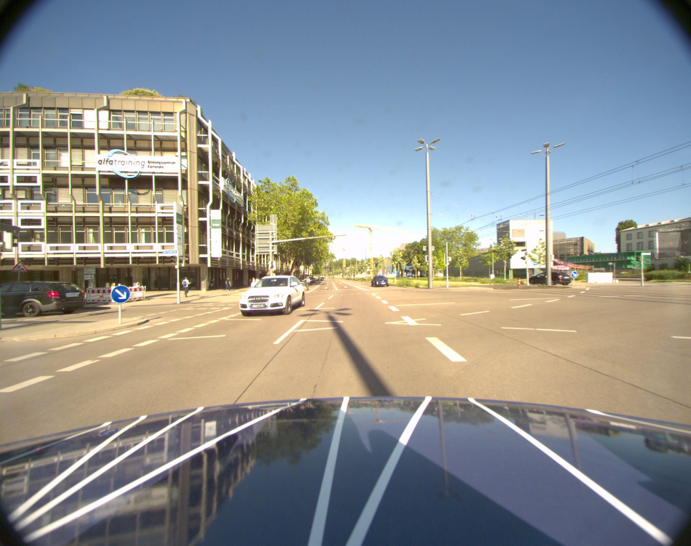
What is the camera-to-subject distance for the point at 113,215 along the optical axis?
24.0m

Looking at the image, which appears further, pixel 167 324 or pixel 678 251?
pixel 678 251

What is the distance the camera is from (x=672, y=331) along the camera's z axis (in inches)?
232

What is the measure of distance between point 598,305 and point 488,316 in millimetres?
5693

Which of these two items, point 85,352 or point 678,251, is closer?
point 85,352

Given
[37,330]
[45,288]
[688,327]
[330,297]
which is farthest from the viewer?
[330,297]

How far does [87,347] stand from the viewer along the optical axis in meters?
6.15

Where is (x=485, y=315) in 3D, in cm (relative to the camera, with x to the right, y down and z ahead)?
(497, 144, 872)

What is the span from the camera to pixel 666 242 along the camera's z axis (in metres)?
40.4

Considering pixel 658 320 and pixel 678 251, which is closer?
pixel 658 320

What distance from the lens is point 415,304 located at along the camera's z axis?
1240cm

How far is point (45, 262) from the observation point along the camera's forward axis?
24.6 meters

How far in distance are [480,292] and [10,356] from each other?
20.6 meters

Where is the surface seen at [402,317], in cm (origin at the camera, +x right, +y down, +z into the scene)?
(204, 152, 888)

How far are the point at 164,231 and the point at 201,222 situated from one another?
11.6ft

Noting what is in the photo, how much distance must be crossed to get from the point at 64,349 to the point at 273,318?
17.8 feet

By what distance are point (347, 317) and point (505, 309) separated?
6461 millimetres

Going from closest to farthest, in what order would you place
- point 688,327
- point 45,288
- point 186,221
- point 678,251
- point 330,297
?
point 688,327, point 45,288, point 330,297, point 186,221, point 678,251

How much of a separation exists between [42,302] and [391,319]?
1607 centimetres

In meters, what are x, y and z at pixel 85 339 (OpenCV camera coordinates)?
(-7.39, 1.81, 6.88)

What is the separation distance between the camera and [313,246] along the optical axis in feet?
156

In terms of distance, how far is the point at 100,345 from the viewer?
246 inches

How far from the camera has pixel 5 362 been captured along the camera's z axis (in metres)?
5.04
